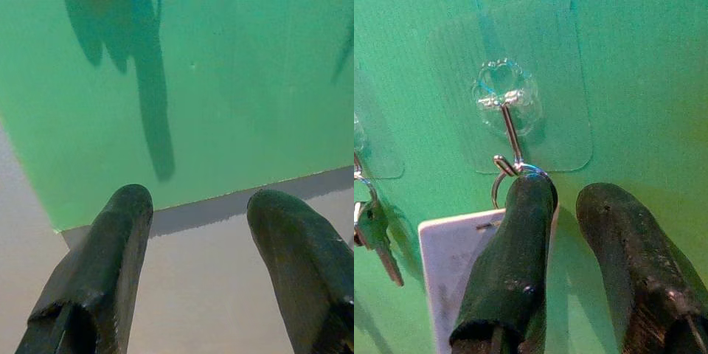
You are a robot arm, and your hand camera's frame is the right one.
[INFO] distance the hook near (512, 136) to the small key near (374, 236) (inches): 4.1
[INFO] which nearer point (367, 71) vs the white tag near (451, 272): white tag near (451, 272)
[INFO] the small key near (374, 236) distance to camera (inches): 6.5
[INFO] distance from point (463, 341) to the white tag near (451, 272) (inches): 2.0
